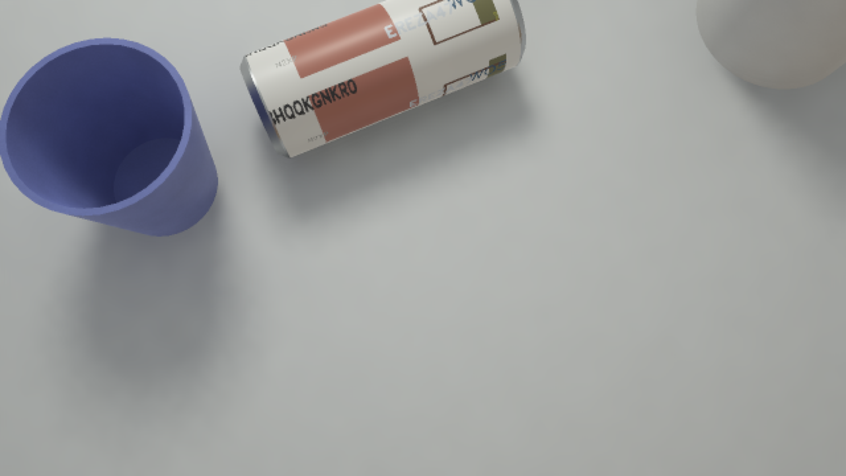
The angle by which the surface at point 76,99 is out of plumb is 9°.
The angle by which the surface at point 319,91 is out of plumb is 58°.
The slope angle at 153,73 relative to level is 81°.
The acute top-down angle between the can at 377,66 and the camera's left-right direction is 24°.
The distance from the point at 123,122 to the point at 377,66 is 13.0cm.
